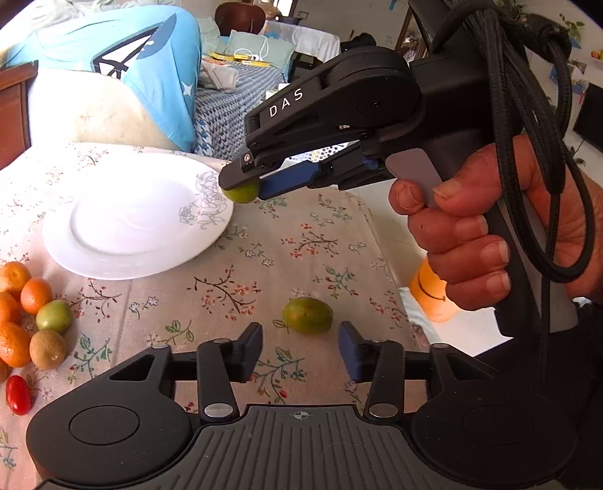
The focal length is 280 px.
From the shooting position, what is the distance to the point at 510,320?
99mm

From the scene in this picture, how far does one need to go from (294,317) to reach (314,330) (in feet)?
0.059

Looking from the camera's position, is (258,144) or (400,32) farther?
(400,32)

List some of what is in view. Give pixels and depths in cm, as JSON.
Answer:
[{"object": "loose green fruit", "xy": [308, 315], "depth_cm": 19.6}, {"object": "floral cloth", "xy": [264, 264], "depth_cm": 24.9}]

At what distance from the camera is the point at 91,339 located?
0.490 ft

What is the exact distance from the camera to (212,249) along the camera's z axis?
24.5cm

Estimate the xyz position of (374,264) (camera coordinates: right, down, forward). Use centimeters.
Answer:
(7.6, 0.3, 28.9)

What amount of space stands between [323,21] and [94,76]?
4464 mm

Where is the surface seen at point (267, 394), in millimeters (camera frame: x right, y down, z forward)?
(-22, 84, 163)

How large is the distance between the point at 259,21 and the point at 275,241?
200.3 cm

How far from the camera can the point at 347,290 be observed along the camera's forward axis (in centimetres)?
25.2

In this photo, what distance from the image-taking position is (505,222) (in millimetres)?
97

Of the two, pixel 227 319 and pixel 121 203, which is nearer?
pixel 227 319

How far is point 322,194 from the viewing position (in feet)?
1.184

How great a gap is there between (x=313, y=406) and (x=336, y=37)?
8.346 feet

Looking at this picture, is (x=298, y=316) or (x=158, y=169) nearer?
(x=298, y=316)

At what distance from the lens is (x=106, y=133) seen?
12.33 inches

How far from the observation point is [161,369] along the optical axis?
7.6 centimetres
